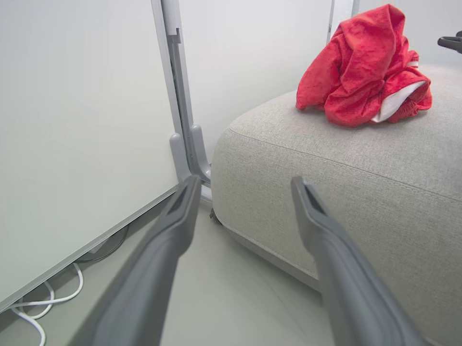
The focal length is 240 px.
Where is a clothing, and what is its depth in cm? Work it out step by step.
Position in the image: (359, 72)
Edges: (336, 27), (374, 123)
Apparent span = sqrt((374 - 336)^2 + (123 - 27)^2) = 103 px
Real span: about 15.3 cm
Depth = focal length * real span / apparent span = 240 * 15.3 / 103 = 35.7 cm
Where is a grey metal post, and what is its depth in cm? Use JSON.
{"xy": [181, 95], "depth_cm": 65.8}
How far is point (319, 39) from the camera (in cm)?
129.7
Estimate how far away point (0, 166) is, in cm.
37.6
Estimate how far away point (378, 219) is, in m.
0.305
